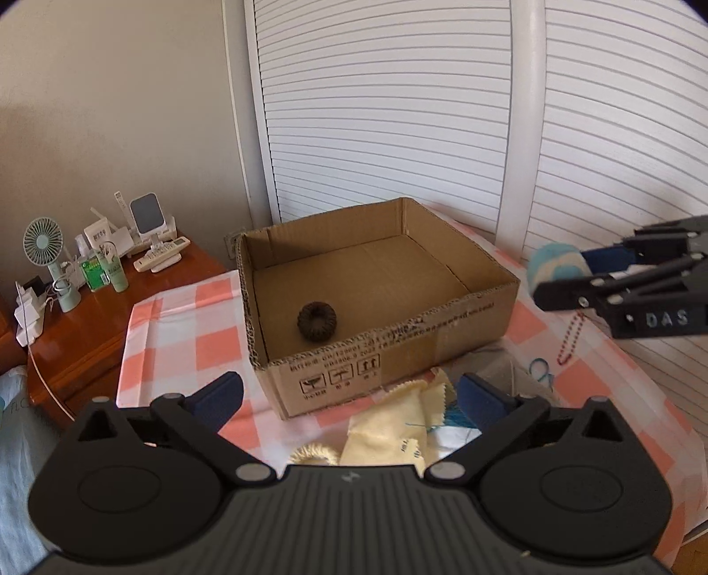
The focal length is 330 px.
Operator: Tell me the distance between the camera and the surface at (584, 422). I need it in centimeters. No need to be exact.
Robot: 7 cm
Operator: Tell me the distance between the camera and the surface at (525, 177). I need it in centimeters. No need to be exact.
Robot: 40 cm
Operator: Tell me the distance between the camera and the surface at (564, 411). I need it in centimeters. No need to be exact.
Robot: 8 cm
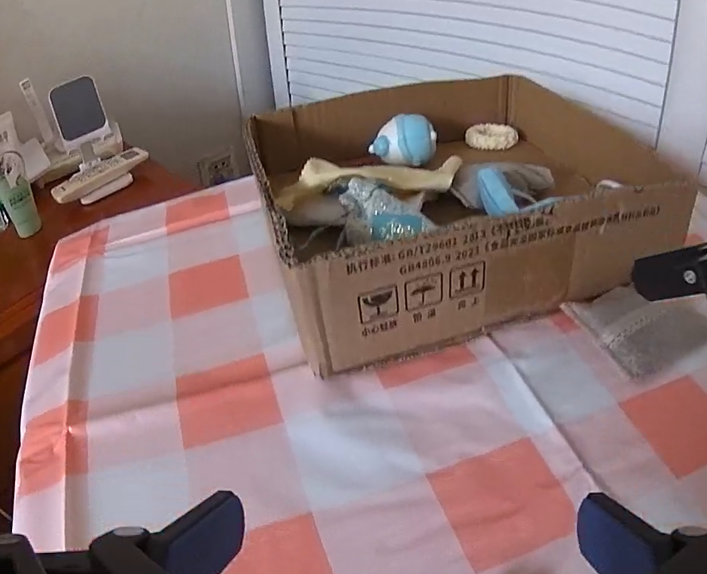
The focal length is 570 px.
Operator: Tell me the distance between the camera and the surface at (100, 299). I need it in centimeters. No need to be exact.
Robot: 38 cm
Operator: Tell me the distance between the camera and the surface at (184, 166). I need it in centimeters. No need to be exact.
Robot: 102 cm
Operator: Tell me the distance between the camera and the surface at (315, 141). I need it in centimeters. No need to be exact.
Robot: 46 cm
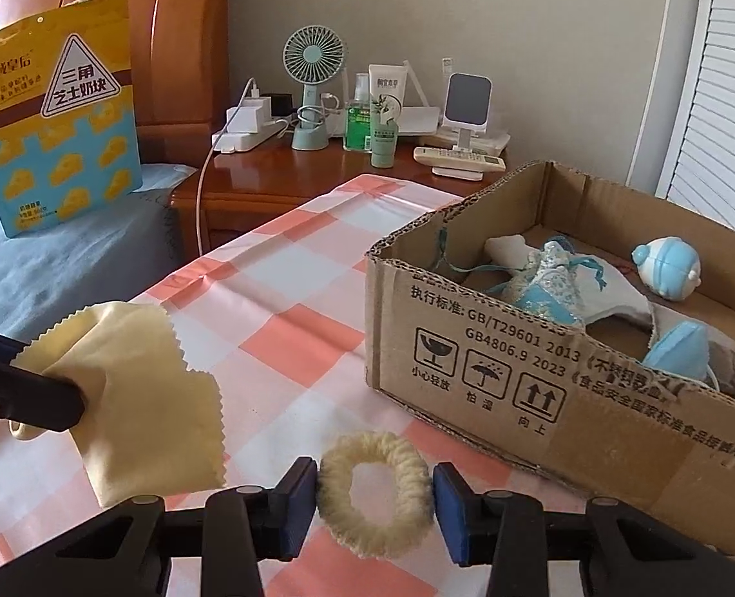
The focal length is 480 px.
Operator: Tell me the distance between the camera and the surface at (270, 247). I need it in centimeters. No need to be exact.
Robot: 35 cm
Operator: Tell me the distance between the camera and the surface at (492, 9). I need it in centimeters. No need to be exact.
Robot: 75 cm
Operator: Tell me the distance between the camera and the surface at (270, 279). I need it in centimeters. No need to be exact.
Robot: 32 cm
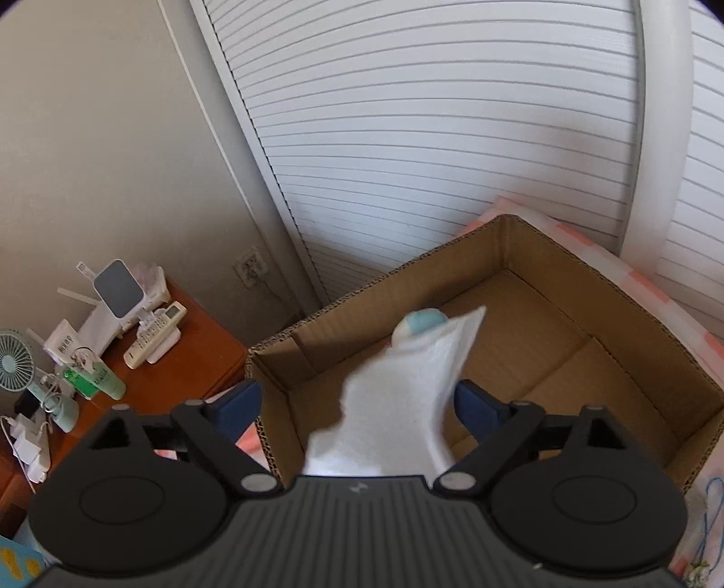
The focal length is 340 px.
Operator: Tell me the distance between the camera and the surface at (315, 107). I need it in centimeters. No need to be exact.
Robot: 50 cm
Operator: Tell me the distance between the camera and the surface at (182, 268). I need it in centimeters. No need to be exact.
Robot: 71 cm
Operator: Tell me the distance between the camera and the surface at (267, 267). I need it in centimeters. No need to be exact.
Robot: 89 cm
